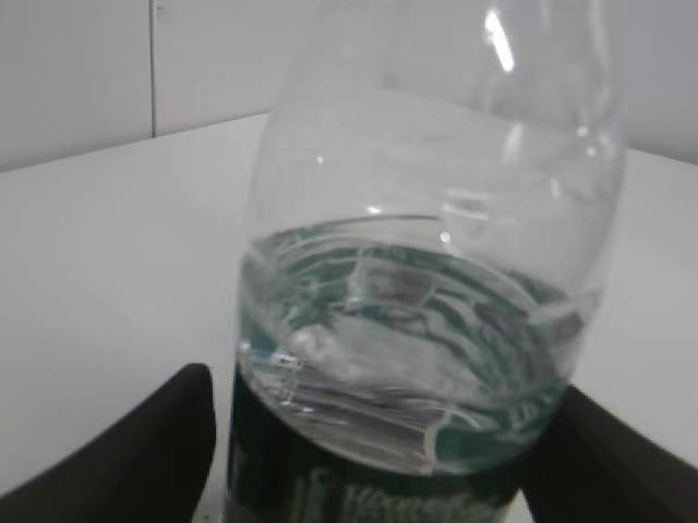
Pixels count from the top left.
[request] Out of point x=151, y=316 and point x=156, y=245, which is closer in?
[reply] point x=151, y=316
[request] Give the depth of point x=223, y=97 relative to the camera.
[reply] 400 mm
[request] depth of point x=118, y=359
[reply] 203 mm
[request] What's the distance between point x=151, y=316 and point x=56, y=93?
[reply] 167 mm
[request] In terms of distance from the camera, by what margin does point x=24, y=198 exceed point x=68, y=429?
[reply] 95 mm
